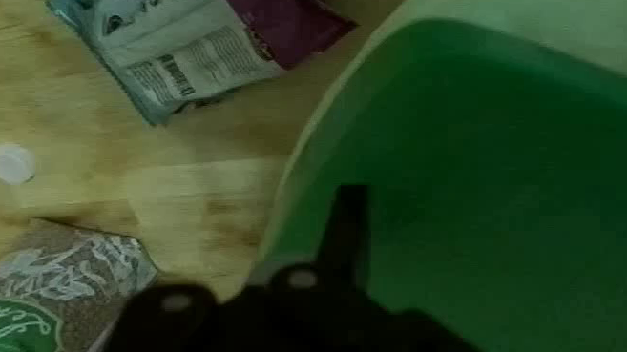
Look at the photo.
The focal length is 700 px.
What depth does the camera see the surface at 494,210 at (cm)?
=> about 14.6 centimeters
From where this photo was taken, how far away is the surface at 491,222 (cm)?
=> about 14.7 centimeters
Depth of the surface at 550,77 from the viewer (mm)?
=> about 129 millimeters
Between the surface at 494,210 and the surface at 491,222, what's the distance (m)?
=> about 0.003 meters
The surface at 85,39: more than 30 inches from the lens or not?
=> nope
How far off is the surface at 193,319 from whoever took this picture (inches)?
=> about 4.3 inches
